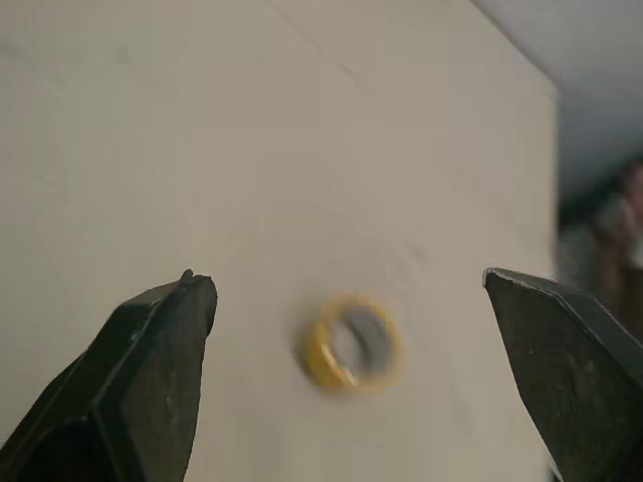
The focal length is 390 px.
camera range to the surface at 585,358: 2.5 inches
real distance the surface at 188,349 to the surface at 132,312: 0.6 inches
greater camera distance (the surface at 188,349, the surface at 297,378): the surface at 297,378
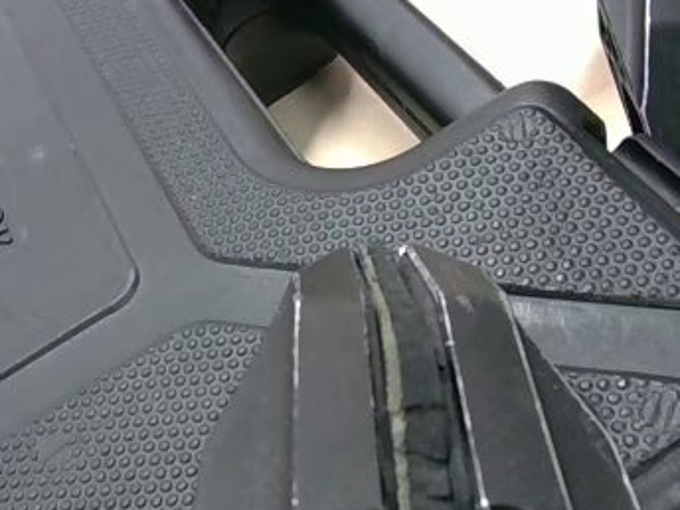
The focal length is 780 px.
camera range to the surface at 390,169: 4.9 inches
real distance the surface at 390,169 to the surface at 578,186: 1.2 inches
greater camera distance (the surface at 675,414, the surface at 441,425): the surface at 675,414
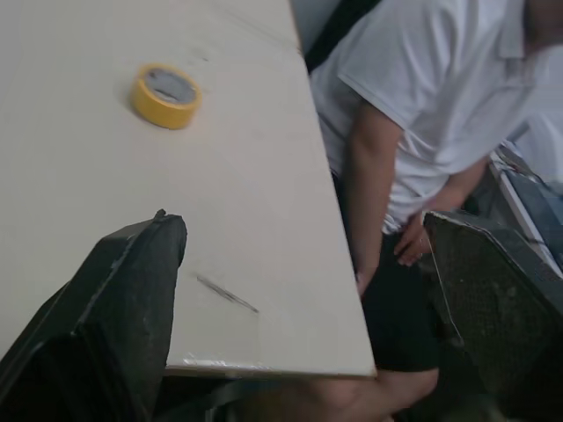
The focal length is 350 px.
camera range to the surface at 424,192: 29.3 inches
real distance the yellow tape roll @ 164,95 to the surface at 416,172: 23.3 inches
greater camera distance (the surface at 288,310, the white shirt @ 431,88): the white shirt @ 431,88
